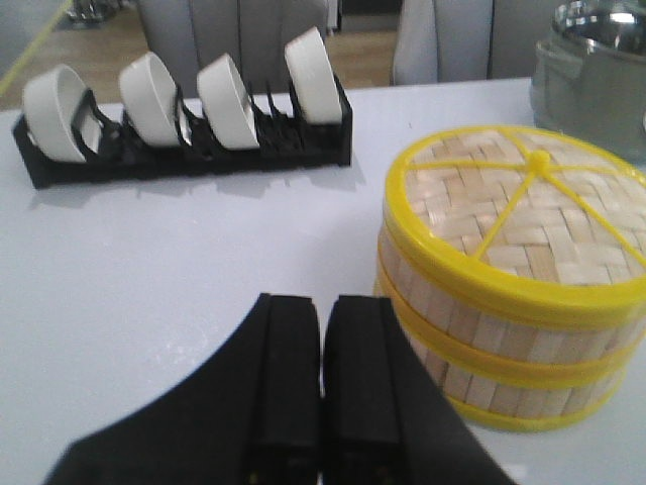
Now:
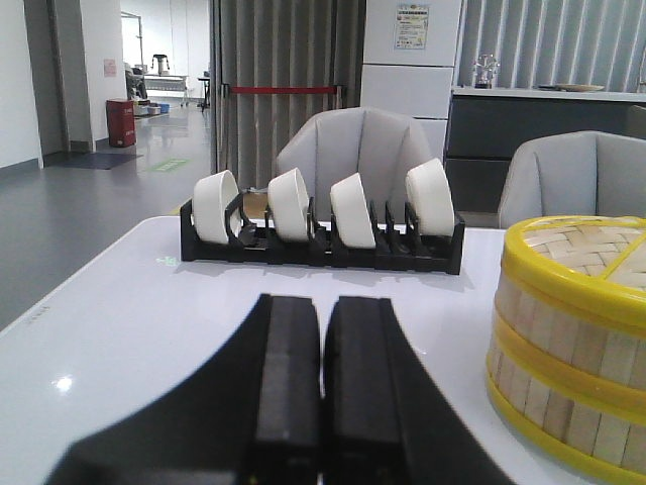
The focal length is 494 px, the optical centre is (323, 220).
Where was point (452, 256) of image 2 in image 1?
[342, 147]
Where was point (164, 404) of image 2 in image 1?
on the gripper
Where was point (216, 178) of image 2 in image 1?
[47, 82]
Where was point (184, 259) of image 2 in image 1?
[37, 186]
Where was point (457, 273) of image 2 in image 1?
[349, 163]
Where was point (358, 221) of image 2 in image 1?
[235, 122]
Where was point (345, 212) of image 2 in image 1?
[218, 112]
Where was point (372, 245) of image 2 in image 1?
[256, 144]
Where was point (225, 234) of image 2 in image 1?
[79, 153]
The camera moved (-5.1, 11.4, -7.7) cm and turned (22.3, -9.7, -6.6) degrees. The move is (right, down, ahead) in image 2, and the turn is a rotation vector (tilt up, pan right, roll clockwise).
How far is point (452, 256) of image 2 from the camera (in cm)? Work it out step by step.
Match in image 1: (342, 147)
Lens distortion: small
Without the rotation = (342, 147) rotated by (-22.3, 9.7, 6.6) degrees = (426, 351)
Parallax in y = 351 - 256 = 95 px
Pixels from centre = 351 - 220 = 131 px
Depth = (focal length * move down - pixels from centre * move ahead) / parallax = (494 * 11.4 - 131 * (-7.7)) / 95 = (5631.6 - (-1008.7)) / 95 = 6640.3 / 95 = 69.9 cm
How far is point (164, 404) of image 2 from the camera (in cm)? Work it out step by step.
Match in image 1: it moves with the camera, so can't triangulate
Depth: about 7.4 cm
